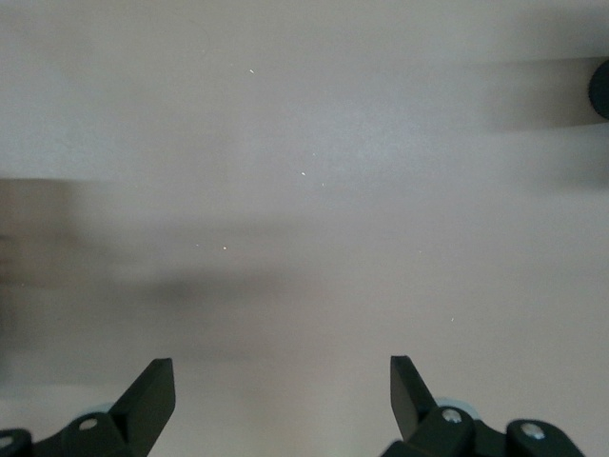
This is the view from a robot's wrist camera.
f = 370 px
Input: farther from camera: the point at [490, 418] or the point at [321, 35]? Answer in a sentence.
Output: The point at [490, 418] is the more distant one.
Input: Estimate the camera's range to the point at [355, 171]. Tell me briefly.
Output: Depth: 576mm.
Input: Checking: how far is the point at [321, 35] from the point at [355, 171]? Answer in a sentence.
Output: My estimate is 209mm.
Input: Let me know the depth of the point at [13, 188]. Answer in a sentence.
Output: The camera is 583mm from the point at [13, 188].
